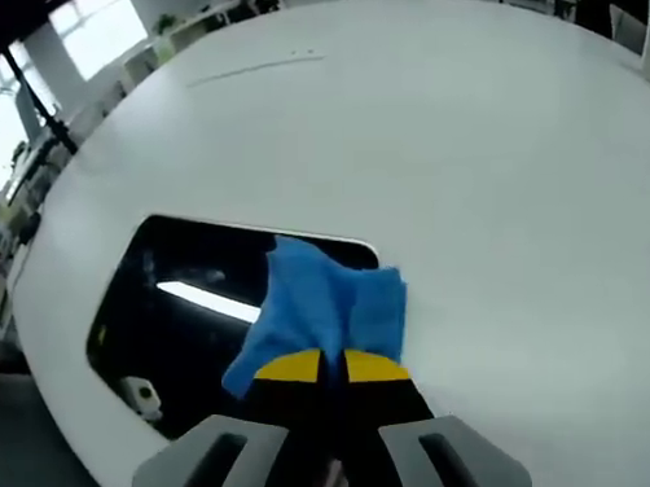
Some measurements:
**Question:** please estimate depth for the spot at (x=536, y=281)
Use cm. Round it. Spell it out.
**Answer:** Thirteen centimetres.

**Question:** Is the separation between the spot at (x=438, y=232) and the camera under 7 centimetres? (yes/no)
**Answer:** No.

**Question:** distance from camera to the spot at (x=176, y=315)? Use cm. Round it. Spell it out.
**Answer:** Sixteen centimetres.

**Question:** What's the camera depth reading for the spot at (x=377, y=102)? Use cm. Round it. Spell it out.
**Answer:** Twenty-four centimetres.

**Question:** what is distance of the spot at (x=313, y=236) to the camera
Use cm. Round it. Spell it out.
**Answer:** Seventeen centimetres.

